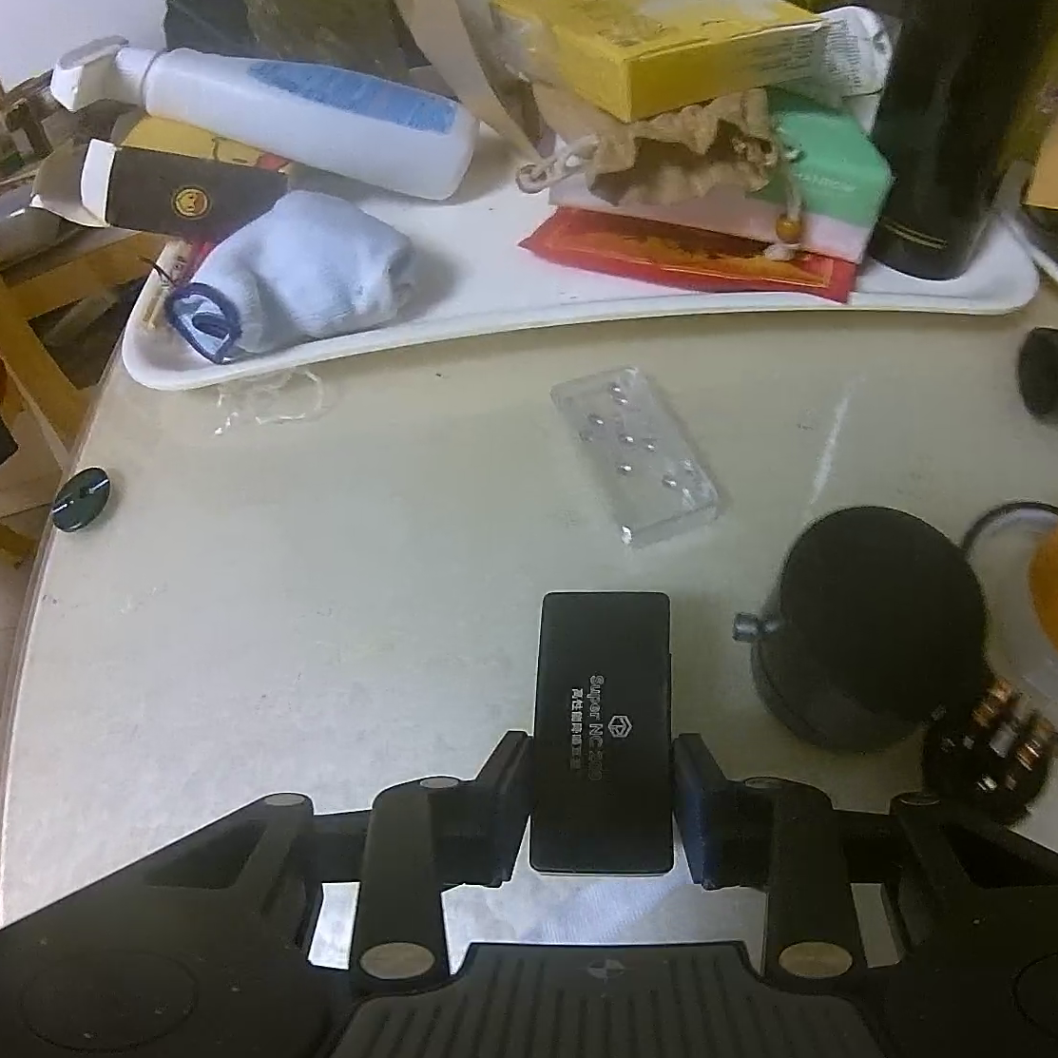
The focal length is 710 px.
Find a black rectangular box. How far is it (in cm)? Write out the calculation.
Position in the image: (602, 729)
Endpoints: (531, 734), (671, 734)
Size in pixels = 671 - 531 = 140 px
True size ~ 3.1 cm
Distance = focal length * true size / size in pixels = 710 * 3.1 / 140 = 15.7 cm
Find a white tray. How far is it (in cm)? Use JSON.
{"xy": [571, 302], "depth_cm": 26.2}
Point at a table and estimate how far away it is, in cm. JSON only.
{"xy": [324, 565], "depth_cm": 21.6}
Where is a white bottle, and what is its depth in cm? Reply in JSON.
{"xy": [296, 117], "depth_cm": 24.0}
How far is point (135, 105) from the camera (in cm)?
21.7
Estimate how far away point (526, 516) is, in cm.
22.5
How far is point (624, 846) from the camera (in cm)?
14.1
